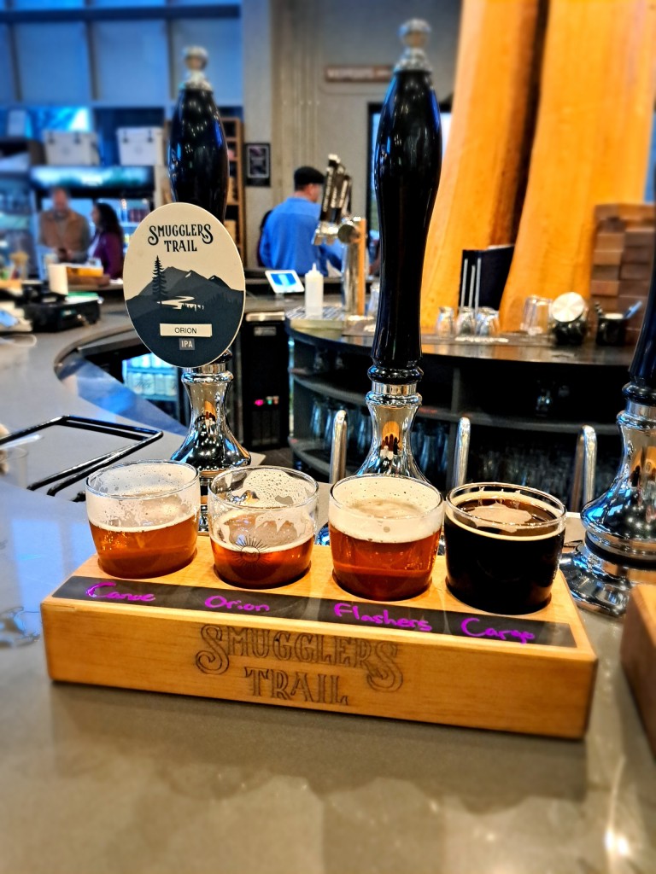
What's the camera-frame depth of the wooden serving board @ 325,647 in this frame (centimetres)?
About 56 cm.
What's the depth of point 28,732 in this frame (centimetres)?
About 54 cm.
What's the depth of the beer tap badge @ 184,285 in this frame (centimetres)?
About 70 cm.
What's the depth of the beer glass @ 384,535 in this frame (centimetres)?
About 58 cm.
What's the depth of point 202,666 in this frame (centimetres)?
About 57 cm.
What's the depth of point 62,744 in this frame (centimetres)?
About 54 cm.
